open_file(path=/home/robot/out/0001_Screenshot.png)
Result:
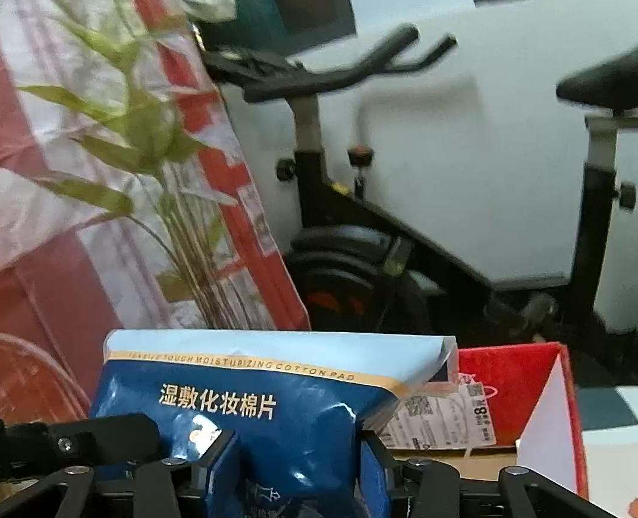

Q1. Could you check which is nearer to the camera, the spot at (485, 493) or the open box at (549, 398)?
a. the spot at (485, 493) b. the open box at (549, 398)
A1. a. the spot at (485, 493)

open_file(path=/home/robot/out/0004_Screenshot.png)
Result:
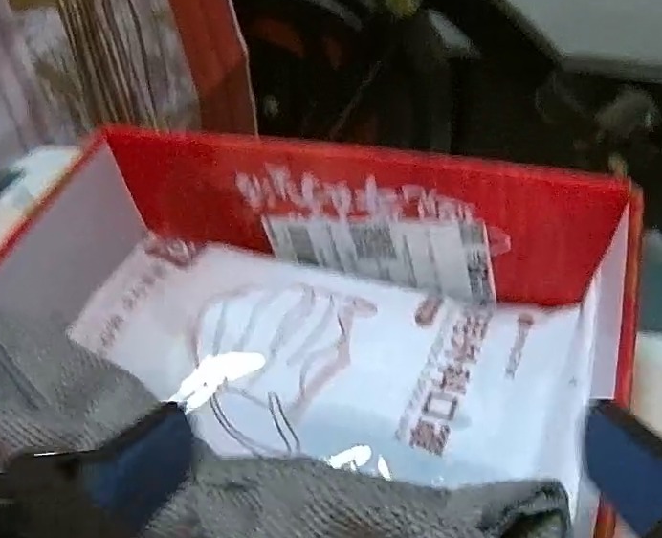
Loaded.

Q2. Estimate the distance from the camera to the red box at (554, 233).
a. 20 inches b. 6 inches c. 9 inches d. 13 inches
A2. d. 13 inches

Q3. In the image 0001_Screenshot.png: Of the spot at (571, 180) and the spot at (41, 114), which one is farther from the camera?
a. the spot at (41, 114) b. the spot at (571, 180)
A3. b. the spot at (571, 180)

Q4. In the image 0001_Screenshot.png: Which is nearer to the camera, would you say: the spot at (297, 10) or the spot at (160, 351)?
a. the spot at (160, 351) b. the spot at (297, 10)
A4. a. the spot at (160, 351)

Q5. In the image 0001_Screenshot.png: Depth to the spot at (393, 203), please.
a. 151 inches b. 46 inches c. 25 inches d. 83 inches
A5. b. 46 inches

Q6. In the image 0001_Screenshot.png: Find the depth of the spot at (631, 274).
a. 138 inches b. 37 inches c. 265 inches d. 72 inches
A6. b. 37 inches

